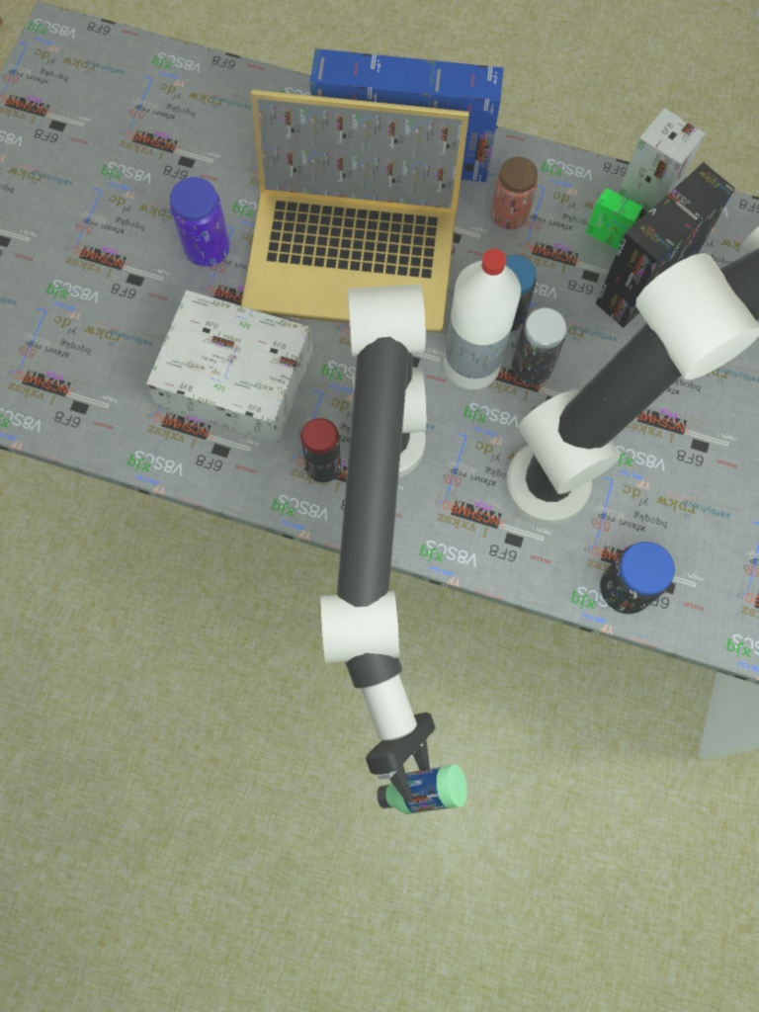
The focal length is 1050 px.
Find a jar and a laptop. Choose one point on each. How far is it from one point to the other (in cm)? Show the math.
Jar: pixel (514, 193), depth ≈ 160.9 cm
Laptop: pixel (352, 203), depth ≈ 170.3 cm
Gap in the image plane ≈ 25.0 cm
Depth gap = 170.3 − 160.9 = 9.4 cm
Straight-line distance = √(gap in the image plane² + depth gap²) = √(25.0² + 9.4²) = 26.7 cm
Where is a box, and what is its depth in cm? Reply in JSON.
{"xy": [613, 217], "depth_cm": 163.0}
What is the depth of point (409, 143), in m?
1.59
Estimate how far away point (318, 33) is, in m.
2.76
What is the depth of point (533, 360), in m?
1.54
